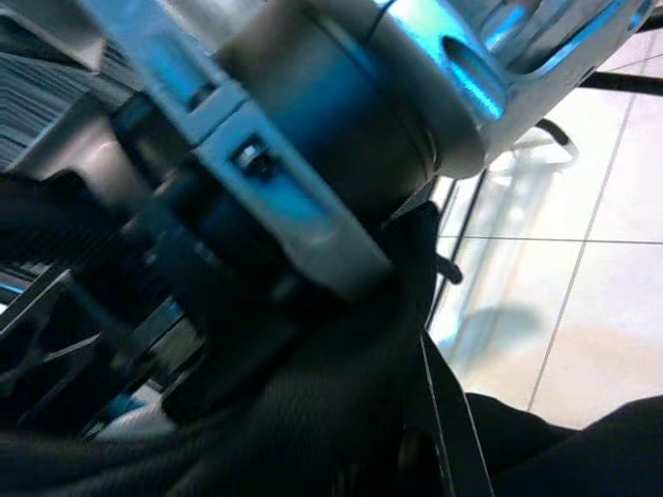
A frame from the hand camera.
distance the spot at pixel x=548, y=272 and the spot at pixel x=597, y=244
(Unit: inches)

4.6

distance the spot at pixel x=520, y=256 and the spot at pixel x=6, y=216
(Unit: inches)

42.9

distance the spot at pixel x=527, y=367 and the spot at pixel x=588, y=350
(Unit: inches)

5.0

